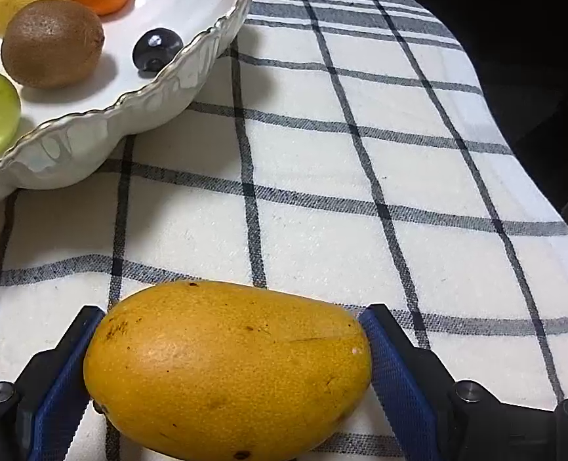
farther one between the surface at (504, 378) and the surface at (275, 61)	The surface at (275, 61)
foreground pick, the surface at (431, 182) vs the surface at (288, 307)	The surface at (288, 307)
closer one (the surface at (225, 296), the surface at (317, 221))	The surface at (225, 296)
the surface at (424, 4) depth from viewpoint	62 cm
